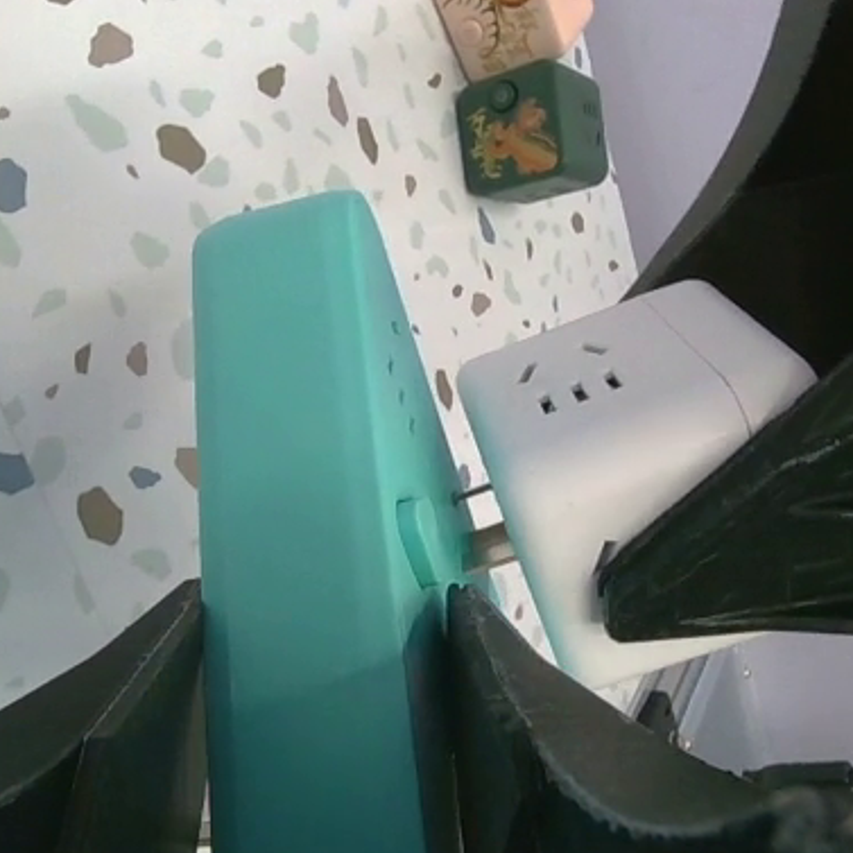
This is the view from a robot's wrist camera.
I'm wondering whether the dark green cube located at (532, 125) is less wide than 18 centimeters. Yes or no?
yes
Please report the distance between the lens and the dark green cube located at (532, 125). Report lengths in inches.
16.8 inches
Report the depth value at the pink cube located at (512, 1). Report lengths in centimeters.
42.5 centimeters
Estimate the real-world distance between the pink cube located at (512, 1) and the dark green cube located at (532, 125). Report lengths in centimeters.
6.1 centimeters
